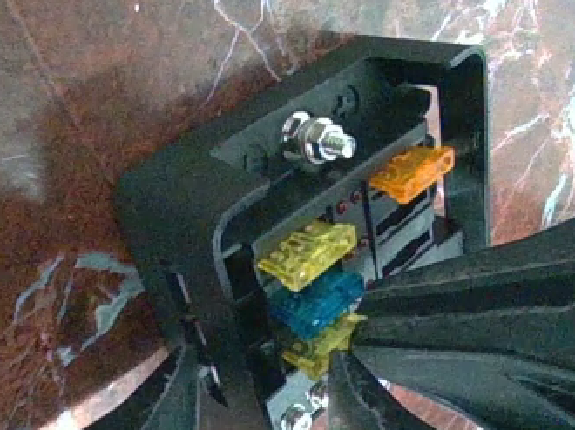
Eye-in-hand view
**Question:** the yellow fuse near (311,249) less than 2 centimeters from the end effector fingertips
Return JSON.
**Answer:** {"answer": false}

**Question:** whats the distance gripper tips -> the blue fuse near (307,310)
In cm, please. Return JSON.
**Answer:** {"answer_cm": 2.2}

**Question:** Figure out the distance from the fingertips to the fuse box near (342,180). In cm, please. Return JSON.
**Answer:** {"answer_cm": 4.4}

